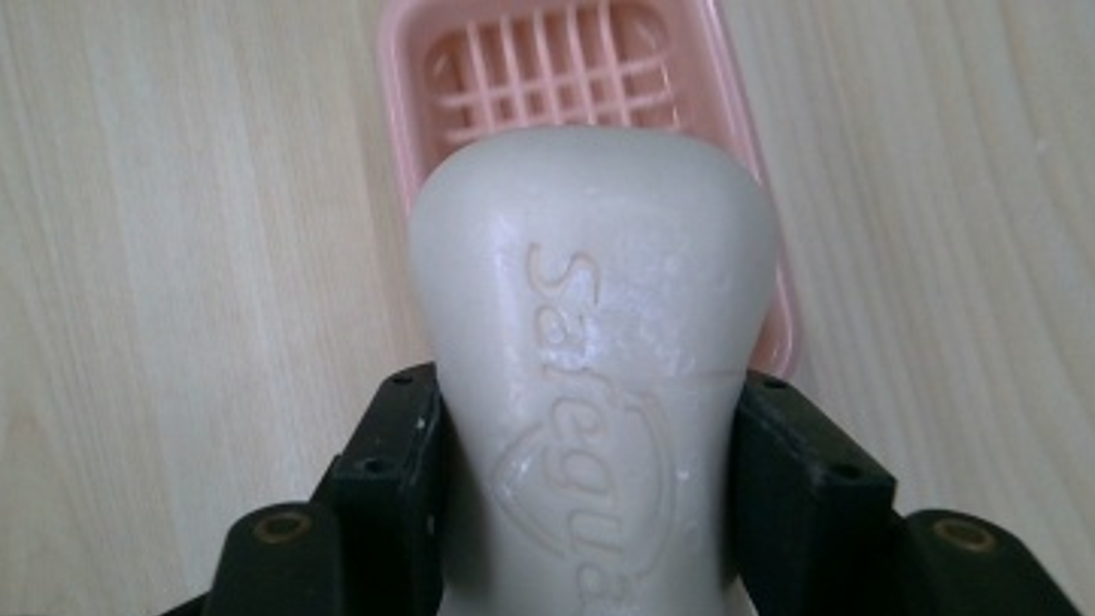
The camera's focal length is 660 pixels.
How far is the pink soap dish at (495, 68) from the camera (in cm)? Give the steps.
Actual size ~ 8.7 cm
Opposite edges: (386, 105), (737, 81)
Apparent size = sqrt((737 - 386)**2 + (105 - 81)**2) = 352 px
Distance = focal length * actual size / apparent size = 660 * 8.7 / 352 = 16.3 cm
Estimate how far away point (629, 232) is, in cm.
7.1
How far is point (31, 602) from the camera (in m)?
0.180
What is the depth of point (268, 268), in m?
0.188
